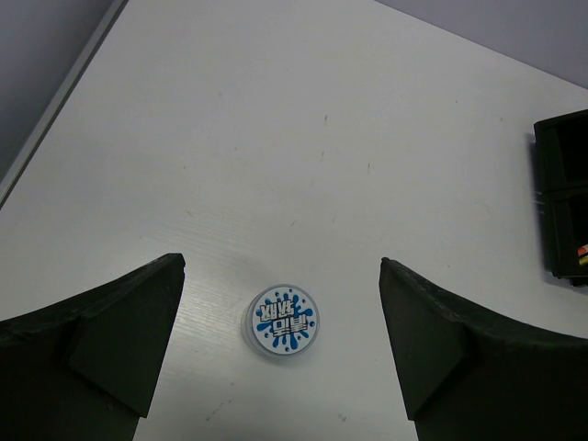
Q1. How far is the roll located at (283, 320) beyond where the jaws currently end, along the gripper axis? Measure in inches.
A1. 2.1 inches

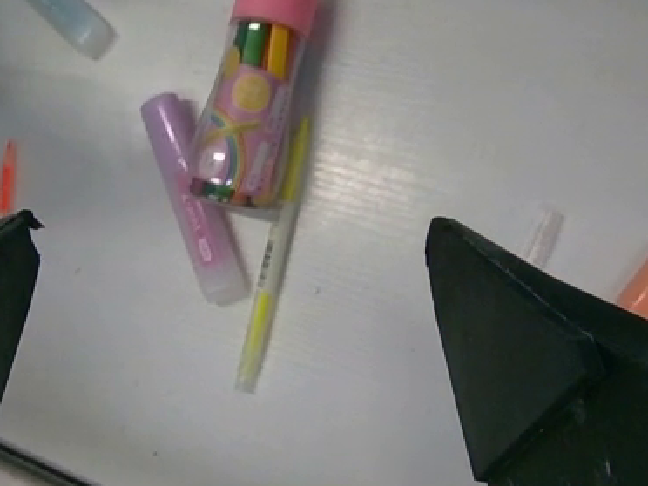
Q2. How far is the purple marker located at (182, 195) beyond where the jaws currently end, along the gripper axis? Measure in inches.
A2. 5.3 inches

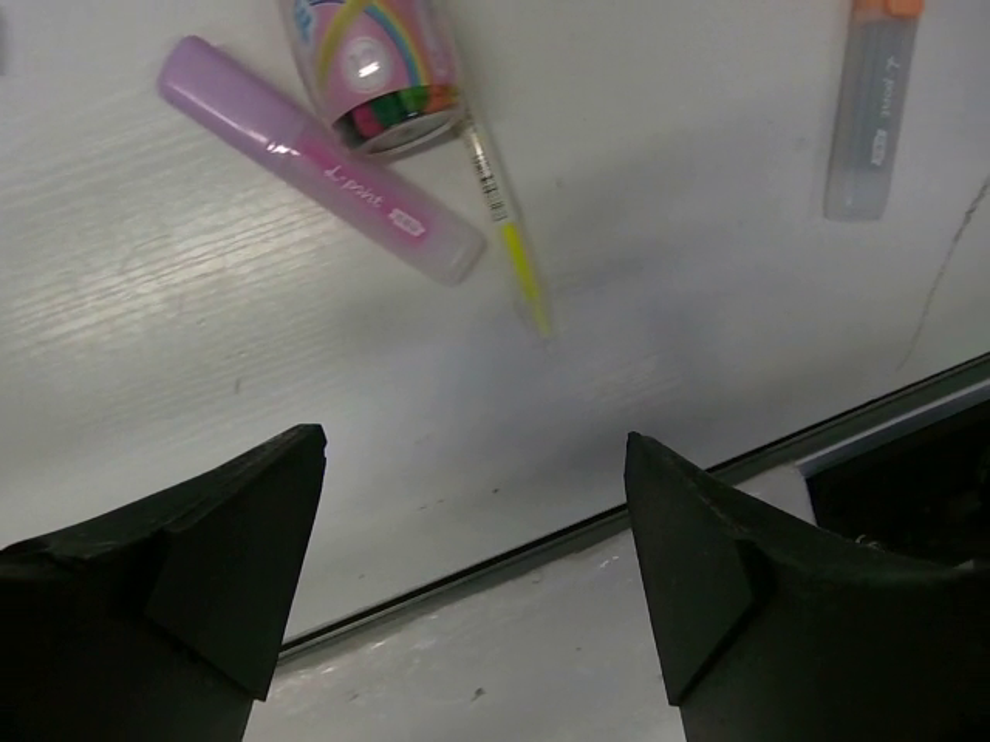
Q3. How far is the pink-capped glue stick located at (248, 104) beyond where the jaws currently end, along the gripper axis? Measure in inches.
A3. 4.4 inches

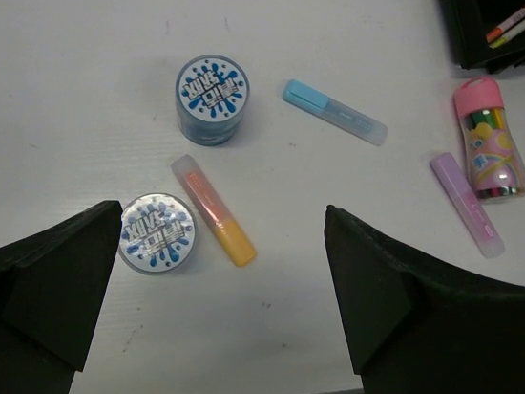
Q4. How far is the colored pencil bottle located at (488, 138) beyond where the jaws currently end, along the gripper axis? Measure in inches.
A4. 7.4 inches

